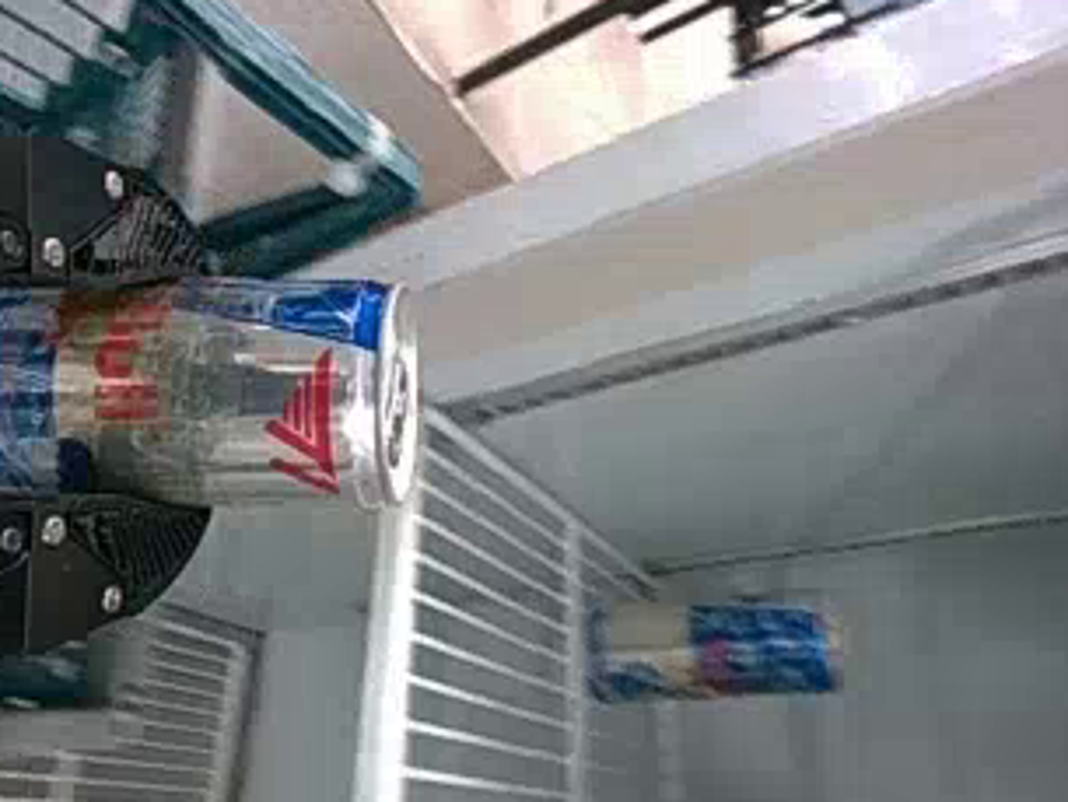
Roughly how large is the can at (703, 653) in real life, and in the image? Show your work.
Physical size ≈ 12.9 cm
Endpoints: (590, 653), (842, 653)
Size in the image = 842 - 590 = 252 px
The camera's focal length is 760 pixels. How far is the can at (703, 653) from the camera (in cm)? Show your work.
Depth = focal length · physical size / size in the image = 760 · 12.9 / 252 = 38.9 cm
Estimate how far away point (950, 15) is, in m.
0.227
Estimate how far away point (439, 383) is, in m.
0.357
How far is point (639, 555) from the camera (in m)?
0.550
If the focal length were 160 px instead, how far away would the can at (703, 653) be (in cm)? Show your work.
Depth = focal length · physical size / size in the image = 160 · 12.9 / 252 = 8.2 cm
